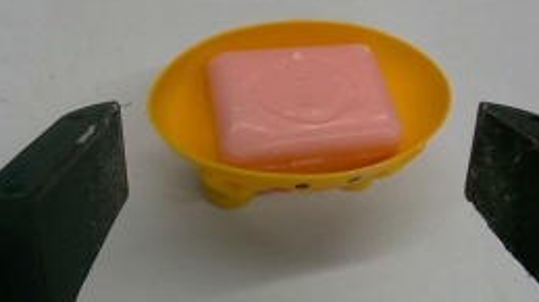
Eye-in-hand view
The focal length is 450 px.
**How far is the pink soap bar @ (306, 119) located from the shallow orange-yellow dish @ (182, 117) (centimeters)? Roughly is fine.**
The actual distance between the pink soap bar @ (306, 119) and the shallow orange-yellow dish @ (182, 117) is close to 5 cm.

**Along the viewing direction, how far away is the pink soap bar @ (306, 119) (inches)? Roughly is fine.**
The pink soap bar @ (306, 119) lies at roughly 7 in from the camera.

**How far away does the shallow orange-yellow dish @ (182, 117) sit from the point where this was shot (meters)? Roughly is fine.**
In camera coordinates, the shallow orange-yellow dish @ (182, 117) has a depth of 0.19 m.

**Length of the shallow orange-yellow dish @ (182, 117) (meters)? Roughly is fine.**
The object referred to as the shallow orange-yellow dish @ (182, 117) is roughly 0.13 m long.

